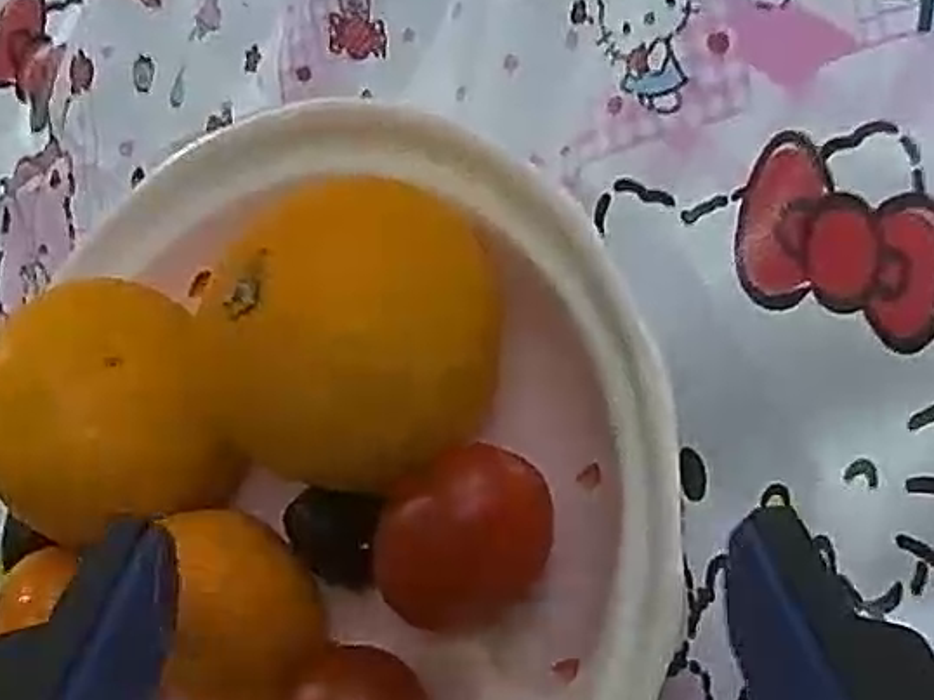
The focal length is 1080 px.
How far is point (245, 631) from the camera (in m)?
0.201
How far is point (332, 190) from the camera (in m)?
0.204
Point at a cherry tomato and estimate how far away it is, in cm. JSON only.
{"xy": [469, 525], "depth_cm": 18.7}
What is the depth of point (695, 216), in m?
0.195
